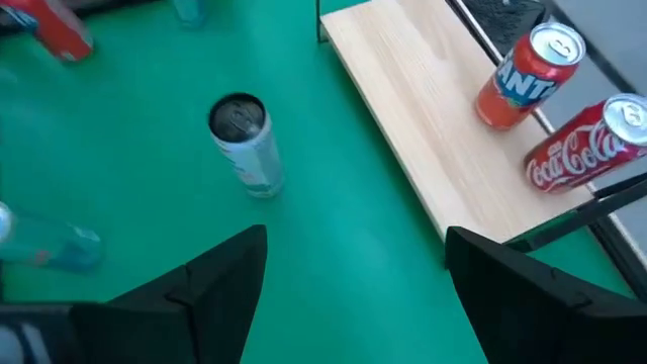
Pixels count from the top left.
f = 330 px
Which way should the Fanta can located at <526, 75> slide to reach the farther side edge of the photo, left or right?
left
If this photo were placed immediately to the right of another photo, would the Fanta can located at <526, 75> be closer to the join than to this photo's outer edge?
no
After exchanging the two side halves of this picture, would the left half contain the Coca-Cola can located at <585, 152>?
yes
